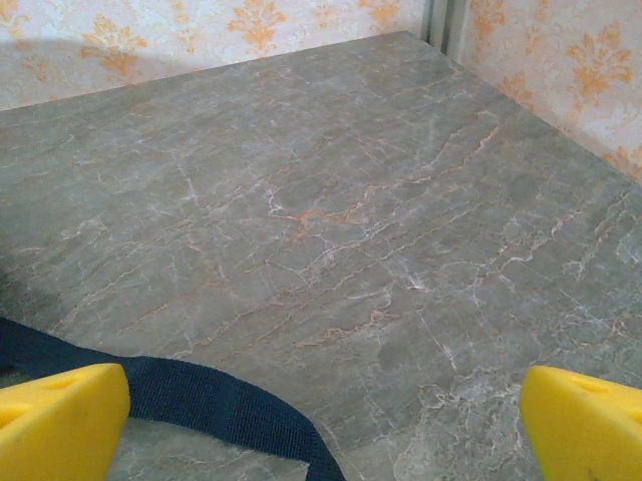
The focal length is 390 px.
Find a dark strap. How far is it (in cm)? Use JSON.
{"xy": [188, 395], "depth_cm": 15.8}
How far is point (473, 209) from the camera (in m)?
0.240
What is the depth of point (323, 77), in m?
0.382
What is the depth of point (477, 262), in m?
0.212
